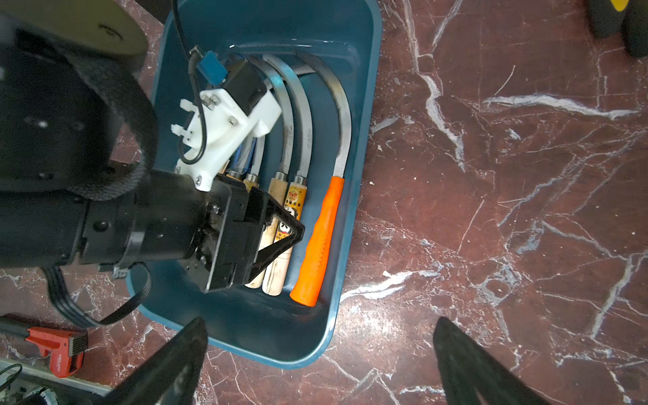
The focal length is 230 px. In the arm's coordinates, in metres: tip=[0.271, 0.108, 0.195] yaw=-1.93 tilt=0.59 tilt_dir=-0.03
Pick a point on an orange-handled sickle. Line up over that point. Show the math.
Orange-handled sickle: pixel (304, 294)
Spot straight below the gripper: (346, 272)
Error right in the picture ~ -0.054 m
Error up in the picture ~ -0.035 m
Picture right, in the arm's axes = (cos(yaw), sin(yaw)) = (cos(-1.93), sin(-1.93)) = (-0.352, -0.936)
Picture up, in the arm's axes = (-sin(yaw), cos(yaw)) = (0.936, -0.352)
Move = error right * picture right + error up * picture up = -0.054 * (-0.352, -0.936) + (-0.035) * (0.936, -0.352) = (-0.014, 0.063) m
Target = tip + move = (0.271, 0.108) + (-0.014, 0.063) = (0.257, 0.171) m
Length of the move = sqrt((-0.014)**2 + 0.063**2) = 0.065 m
Lined up before moving (within 0.02 m)? 0.065 >= 0.02, so no
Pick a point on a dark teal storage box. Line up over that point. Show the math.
Dark teal storage box: pixel (262, 326)
Spot straight below the gripper: (346, 272)
Error right in the picture ~ -0.101 m
Error up in the picture ~ -0.069 m
Picture right, in the arm's axes = (cos(yaw), sin(yaw)) = (cos(-1.93), sin(-1.93)) = (-0.352, -0.936)
Picture up, in the arm's axes = (-sin(yaw), cos(yaw)) = (0.936, -0.352)
Move = error right * picture right + error up * picture up = -0.101 * (-0.352, -0.936) + (-0.069) * (0.936, -0.352) = (-0.029, 0.119) m
Target = tip + move = (0.271, 0.108) + (-0.029, 0.119) = (0.242, 0.227) m
Length of the move = sqrt((-0.029)**2 + 0.119**2) = 0.122 m
Lined up before moving (within 0.02 m)? 0.122 >= 0.02, so no
